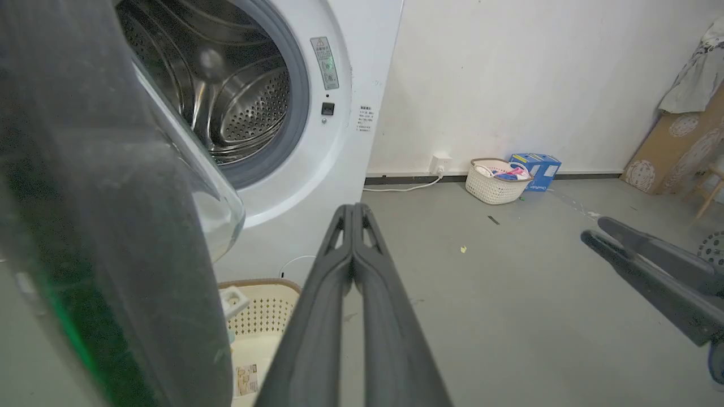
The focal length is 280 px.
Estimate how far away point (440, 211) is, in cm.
121.9
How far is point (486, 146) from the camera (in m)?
1.433
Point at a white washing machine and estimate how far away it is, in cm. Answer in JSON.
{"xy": [250, 64], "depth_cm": 71.7}
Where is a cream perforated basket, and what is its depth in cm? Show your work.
Location: (496, 191)
Edges: (467, 175), (525, 188)
Size in the image = √((525 - 467)² + (188 - 175)²) = 59 px
Actual size ≈ 29.3 cm
Distance = focal length · actual size / size in the image = 280 · 29.3 / 59 = 139.1 cm
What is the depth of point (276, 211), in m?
0.548
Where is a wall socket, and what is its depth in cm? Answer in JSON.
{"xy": [441, 159], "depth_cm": 133.7}
